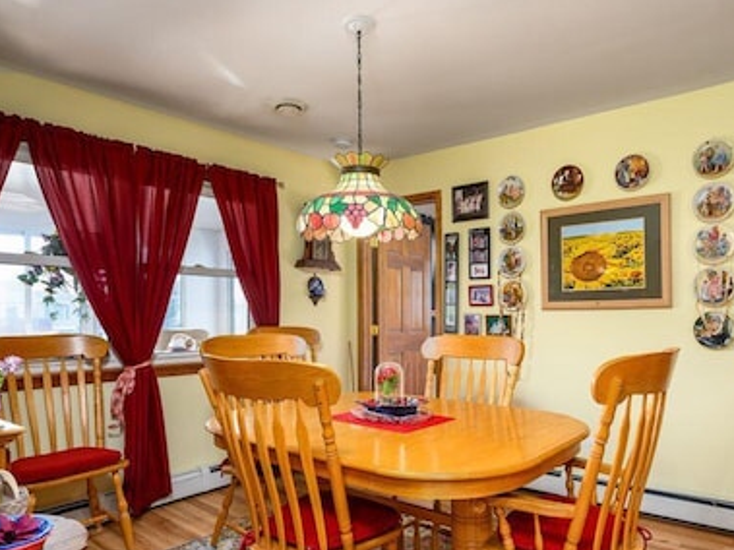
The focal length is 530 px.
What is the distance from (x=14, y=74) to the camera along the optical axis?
3.10 m

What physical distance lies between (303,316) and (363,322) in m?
0.51

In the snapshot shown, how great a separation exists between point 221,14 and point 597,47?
5.56 ft

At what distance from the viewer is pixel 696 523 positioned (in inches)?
103

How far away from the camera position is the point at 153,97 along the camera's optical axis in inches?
133

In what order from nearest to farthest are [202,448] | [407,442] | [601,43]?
[407,442] → [601,43] → [202,448]

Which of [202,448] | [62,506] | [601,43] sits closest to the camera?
[601,43]

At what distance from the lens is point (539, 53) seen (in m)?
2.56

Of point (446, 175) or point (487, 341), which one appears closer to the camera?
point (487, 341)

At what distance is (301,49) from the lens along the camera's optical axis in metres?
2.66

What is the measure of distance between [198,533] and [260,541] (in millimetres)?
1433

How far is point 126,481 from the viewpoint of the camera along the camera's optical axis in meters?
3.17

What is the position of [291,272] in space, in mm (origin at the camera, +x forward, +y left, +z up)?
(4201, 547, 8)

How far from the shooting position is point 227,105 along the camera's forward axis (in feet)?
11.2

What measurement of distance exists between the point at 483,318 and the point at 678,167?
1.59 metres

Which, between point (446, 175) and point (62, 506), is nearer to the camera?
point (62, 506)

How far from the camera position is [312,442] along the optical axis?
1788 millimetres

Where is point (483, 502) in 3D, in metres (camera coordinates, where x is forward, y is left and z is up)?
(1.70, -0.40, -0.78)

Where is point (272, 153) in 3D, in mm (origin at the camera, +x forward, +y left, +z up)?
(4156, 667, 886)

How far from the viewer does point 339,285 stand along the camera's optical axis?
4546mm

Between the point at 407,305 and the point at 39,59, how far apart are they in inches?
117

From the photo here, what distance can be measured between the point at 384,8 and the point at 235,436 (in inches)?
69.9
